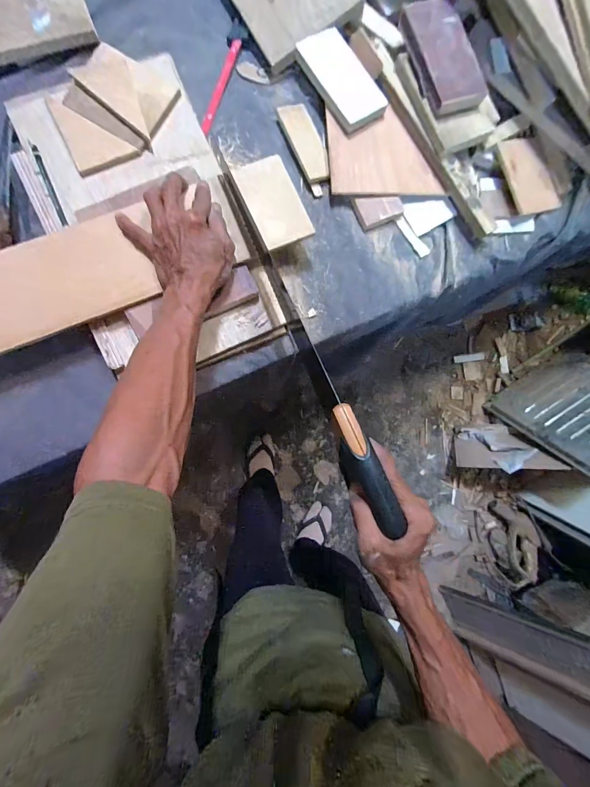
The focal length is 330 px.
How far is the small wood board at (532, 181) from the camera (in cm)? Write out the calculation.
Edges: (514, 138), (541, 213)
Physical span ≈ 11.6 cm
Span in pixels = √((541 - 514)² + (213 - 138)²) = 80 px
Distance from the camera = focal length × physical span / span in pixels = 330 × 11.6 / 80 = 47.9 cm
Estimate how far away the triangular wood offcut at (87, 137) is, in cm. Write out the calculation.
Edges: (46, 98), (139, 156)
Physical span ≈ 14.2 cm
Span in pixels = √((139 - 46)² + (156 - 98)²) = 110 px
Distance from the camera = focal length × physical span / span in pixels = 330 × 14.2 / 110 = 42.6 cm
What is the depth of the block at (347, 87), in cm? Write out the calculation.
Edges: (309, 36), (370, 123)
Physical span ≈ 14.5 cm
Span in pixels = √((370 - 309)² + (123 - 36)²) = 106 px
Distance from the camera = focal length × physical span / span in pixels = 330 × 14.5 / 106 = 45.1 cm
